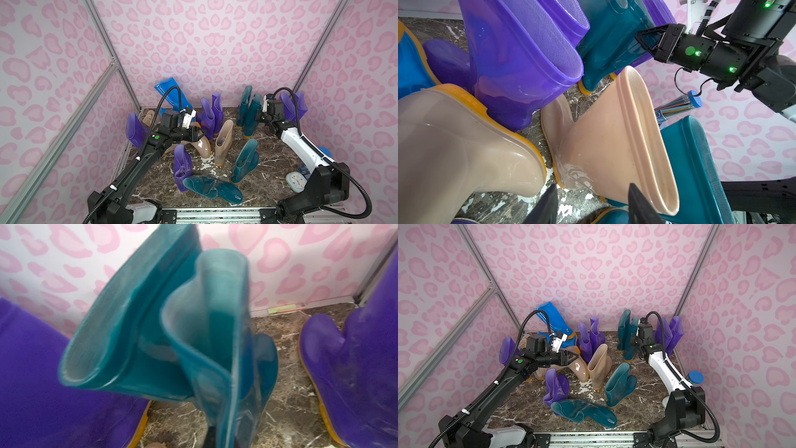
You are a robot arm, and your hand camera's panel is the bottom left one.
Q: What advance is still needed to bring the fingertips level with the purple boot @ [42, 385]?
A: ~2.9 in
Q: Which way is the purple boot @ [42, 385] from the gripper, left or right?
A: Left
